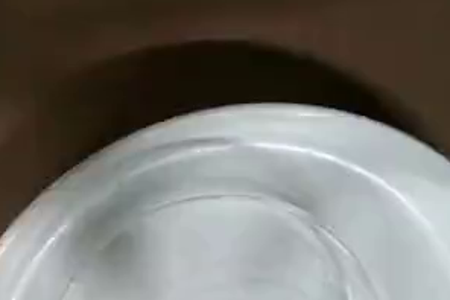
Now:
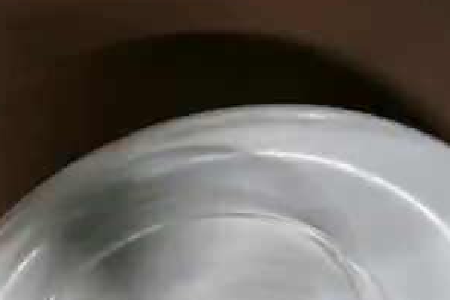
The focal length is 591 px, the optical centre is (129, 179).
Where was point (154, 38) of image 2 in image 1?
[165, 47]
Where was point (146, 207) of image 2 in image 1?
[158, 191]
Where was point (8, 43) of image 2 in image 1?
[41, 51]
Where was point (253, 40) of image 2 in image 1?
[249, 48]
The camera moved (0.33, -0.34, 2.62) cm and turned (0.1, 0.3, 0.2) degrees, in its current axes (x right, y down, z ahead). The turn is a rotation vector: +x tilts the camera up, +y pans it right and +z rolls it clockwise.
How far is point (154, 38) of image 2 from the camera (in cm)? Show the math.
Match in image 1: (165, 47)
Lens distortion: small
Without the rotation = (165, 47) rotated by (-0.1, -0.3, -0.2) degrees = (161, 48)
Shift in y = 48 - 38 = 10 px
Pixels from centre = 48 - 179 = -131 px
Depth = (focal length * move down - pixels from centre * move ahead) / shift = (591 * (-0.34) - (-131) * 2.62) / 10 = (-200.94 - (-343.22)) / 10 = 142.28 / 10 = 14.2 cm
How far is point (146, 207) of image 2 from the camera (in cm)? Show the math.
Match in image 1: (158, 191)
Lens distortion: small
Without the rotation = (158, 191) rotated by (-0.1, -0.3, -0.2) degrees = (155, 192)
Shift in y = 192 - 207 = -15 px
Pixels from centre = 192 - 179 = 13 px
Depth = (focal length * move down - pixels from centre * move ahead) / shift = (591 * (-0.34) - 13 * 2.62) / (-15) = (-200.94 - 34.06) / (-15) = -235 / (-15) = 15.7 cm
